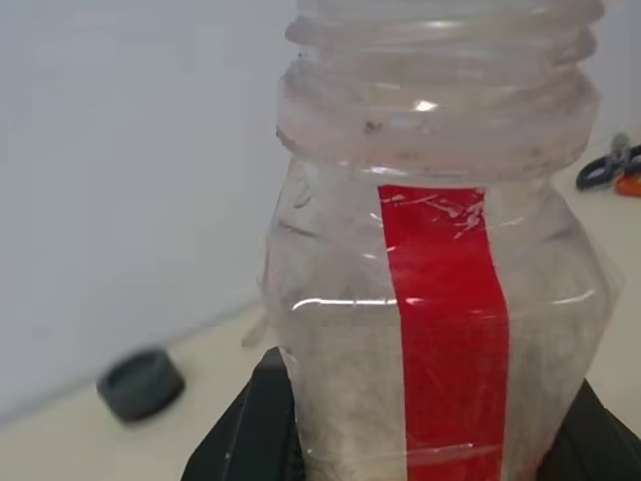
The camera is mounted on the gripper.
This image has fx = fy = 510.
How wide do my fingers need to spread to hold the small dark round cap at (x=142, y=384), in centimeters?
About 6.0 cm across.

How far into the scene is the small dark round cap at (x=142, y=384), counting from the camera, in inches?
Its depth is about 15.3 in.

